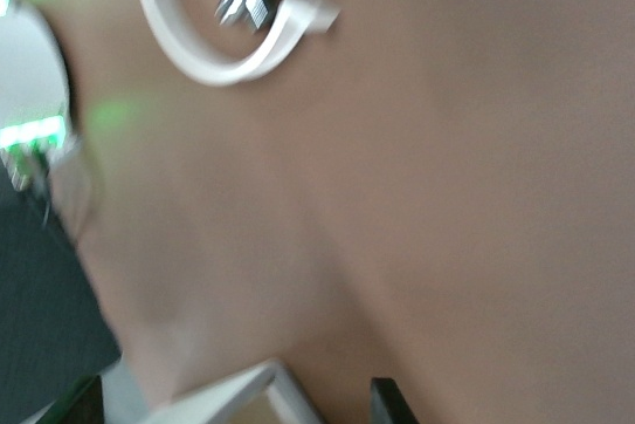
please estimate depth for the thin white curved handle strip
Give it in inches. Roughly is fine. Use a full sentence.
From the look of it, the thin white curved handle strip is 11 inches from the camera.
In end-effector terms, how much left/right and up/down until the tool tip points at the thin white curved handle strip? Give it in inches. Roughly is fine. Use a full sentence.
For a straight-on approach to the thin white curved handle strip, shift the end effector 1 inch right and 7 inches up.
